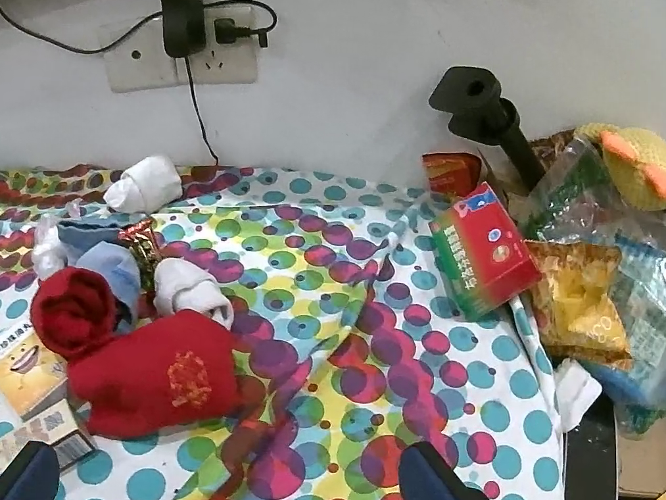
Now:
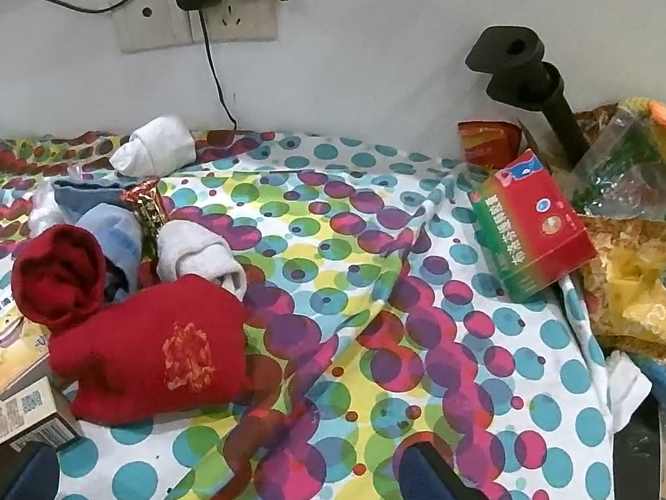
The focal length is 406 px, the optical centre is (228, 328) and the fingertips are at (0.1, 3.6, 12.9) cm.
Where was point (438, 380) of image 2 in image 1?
[398, 392]
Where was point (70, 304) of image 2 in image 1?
[85, 337]
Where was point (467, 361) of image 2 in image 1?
[425, 375]
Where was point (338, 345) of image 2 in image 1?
[312, 365]
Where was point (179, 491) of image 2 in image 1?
[186, 490]
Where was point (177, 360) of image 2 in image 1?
[179, 382]
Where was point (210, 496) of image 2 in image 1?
[212, 493]
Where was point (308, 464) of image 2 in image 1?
[290, 465]
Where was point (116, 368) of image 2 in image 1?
[127, 390]
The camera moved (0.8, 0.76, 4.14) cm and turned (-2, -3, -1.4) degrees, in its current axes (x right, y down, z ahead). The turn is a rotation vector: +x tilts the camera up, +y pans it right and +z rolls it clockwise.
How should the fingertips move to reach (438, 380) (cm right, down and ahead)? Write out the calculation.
Match in image 1: (398, 392)
Lens distortion: too large to triangulate
Depth ≈ 20.5 cm
Right of the camera ≈ 11.7 cm
Down from the camera ≈ 2.9 cm
From the fingertips = (right, down, depth) − fingertips = (11.7, 2.9, 20.5) − (0.1, 3.6, 12.9) = (11.6, -0.7, 7.6) cm
Would the fingertips close on that exact spot? no
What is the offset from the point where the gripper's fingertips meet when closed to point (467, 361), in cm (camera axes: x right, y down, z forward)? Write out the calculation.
Match in image 1: (425, 375)
Lens distortion: too large to triangulate
Depth ≈ 20.9 cm
Right of the camera ≈ 14.1 cm
Down from the camera ≈ 2.0 cm
From the fingertips = (right, down, depth) − fingertips = (14.1, 2.0, 20.9) − (0.1, 3.6, 12.9) = (14.0, -1.6, 8.0) cm
Would the fingertips close on that exact spot? no
